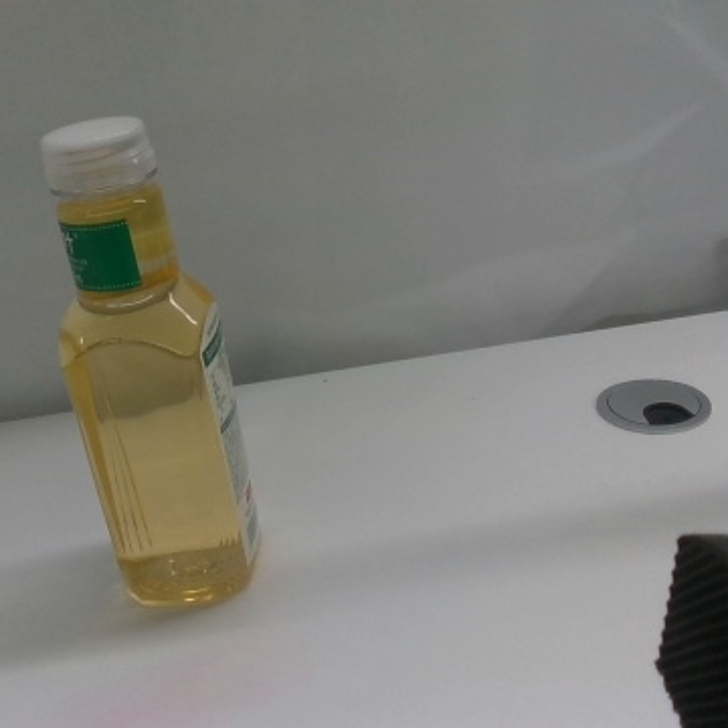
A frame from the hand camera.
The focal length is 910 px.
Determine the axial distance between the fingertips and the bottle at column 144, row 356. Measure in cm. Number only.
21.3
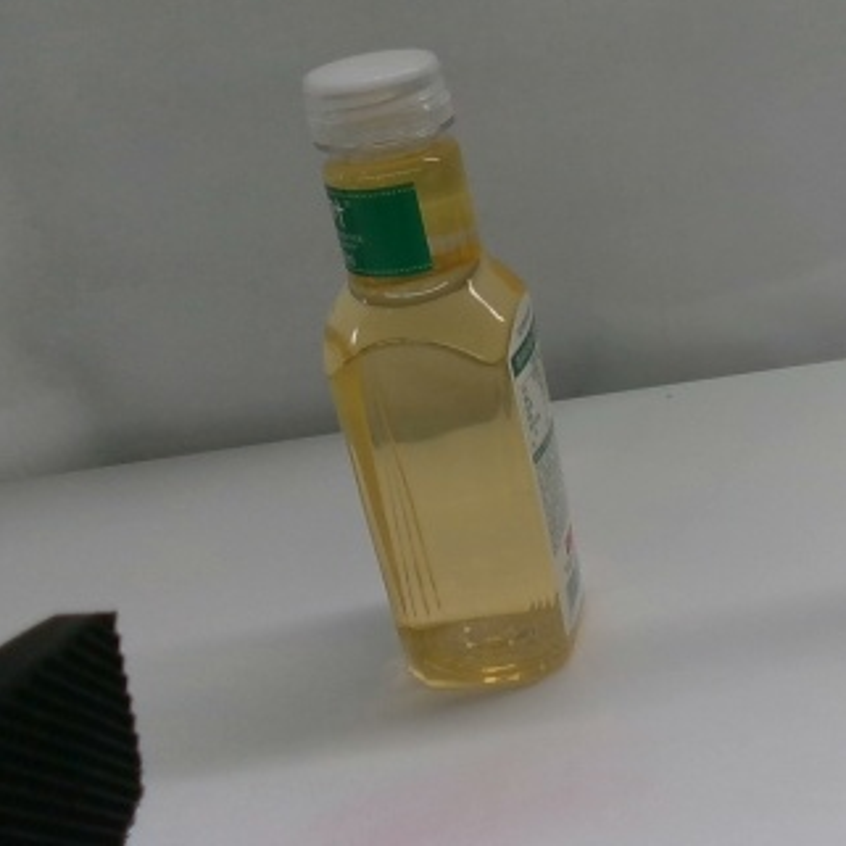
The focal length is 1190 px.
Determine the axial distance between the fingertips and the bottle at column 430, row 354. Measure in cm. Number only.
21.3
